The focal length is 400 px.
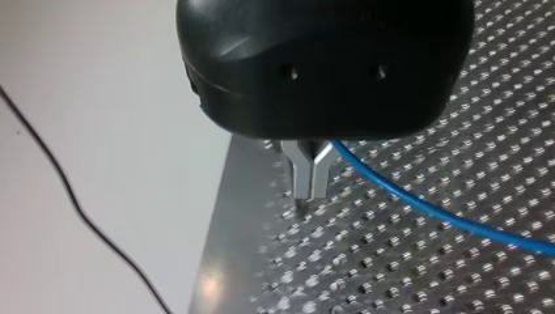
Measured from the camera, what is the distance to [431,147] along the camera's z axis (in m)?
0.357

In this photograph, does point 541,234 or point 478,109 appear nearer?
point 541,234

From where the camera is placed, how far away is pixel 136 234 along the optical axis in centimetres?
34.6

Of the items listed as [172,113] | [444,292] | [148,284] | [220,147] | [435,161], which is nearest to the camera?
[444,292]

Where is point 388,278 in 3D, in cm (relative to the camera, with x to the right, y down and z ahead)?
(8.2, 8.4, 30.9)

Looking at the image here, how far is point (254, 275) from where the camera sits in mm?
319

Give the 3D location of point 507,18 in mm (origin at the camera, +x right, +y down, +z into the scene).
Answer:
(236, -158, 418)

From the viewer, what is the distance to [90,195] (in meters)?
0.368

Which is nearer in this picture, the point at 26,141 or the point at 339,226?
the point at 339,226

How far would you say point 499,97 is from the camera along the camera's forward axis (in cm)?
37.5

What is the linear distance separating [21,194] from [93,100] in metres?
0.116

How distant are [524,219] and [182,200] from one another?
28.6 centimetres

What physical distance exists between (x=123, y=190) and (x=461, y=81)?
337mm

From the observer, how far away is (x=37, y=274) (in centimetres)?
34.0

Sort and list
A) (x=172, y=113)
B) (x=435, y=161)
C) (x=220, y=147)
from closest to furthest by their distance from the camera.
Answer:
(x=435, y=161) < (x=220, y=147) < (x=172, y=113)

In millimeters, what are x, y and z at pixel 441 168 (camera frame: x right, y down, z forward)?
(139, -1, 348)

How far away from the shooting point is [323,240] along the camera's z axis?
0.327 m

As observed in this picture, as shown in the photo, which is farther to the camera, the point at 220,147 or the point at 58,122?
the point at 58,122

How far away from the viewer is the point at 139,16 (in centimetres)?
47.3

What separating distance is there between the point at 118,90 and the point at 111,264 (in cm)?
18.8

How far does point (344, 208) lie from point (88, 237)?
22.5 cm

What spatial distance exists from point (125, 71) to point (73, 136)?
0.295ft

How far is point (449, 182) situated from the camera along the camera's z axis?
1.116 feet
